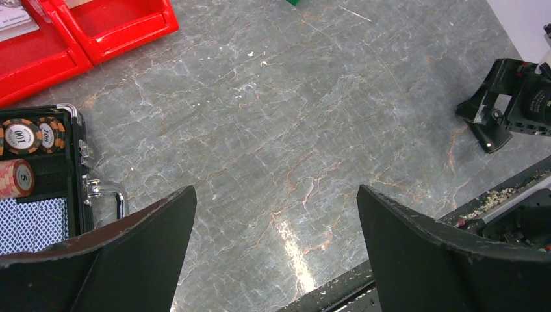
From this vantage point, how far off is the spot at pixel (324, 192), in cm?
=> about 40.6 centimeters
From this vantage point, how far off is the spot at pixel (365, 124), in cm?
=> about 45.8 centimeters
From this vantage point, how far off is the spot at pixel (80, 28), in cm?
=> about 32.1 centimeters
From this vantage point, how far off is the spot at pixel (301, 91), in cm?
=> about 44.2 centimeters
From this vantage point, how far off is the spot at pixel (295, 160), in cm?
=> about 40.8 centimeters
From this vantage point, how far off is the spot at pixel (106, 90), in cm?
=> about 36.4 centimeters
